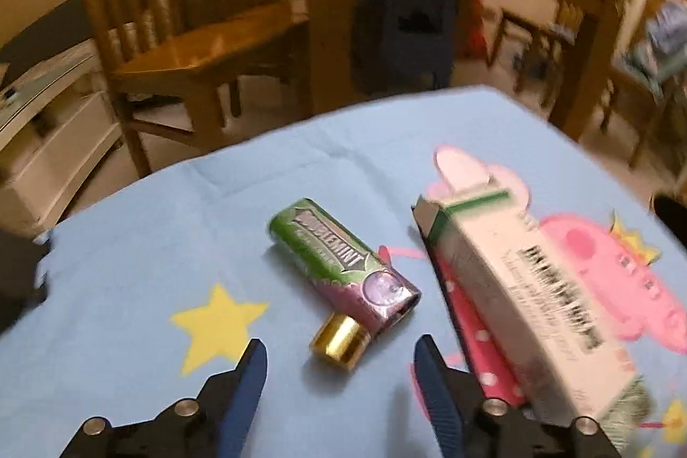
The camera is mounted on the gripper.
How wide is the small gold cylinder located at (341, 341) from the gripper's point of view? 0.020 metres.
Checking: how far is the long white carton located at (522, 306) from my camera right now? 0.123 metres.
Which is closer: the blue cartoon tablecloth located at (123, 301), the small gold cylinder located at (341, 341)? The small gold cylinder.
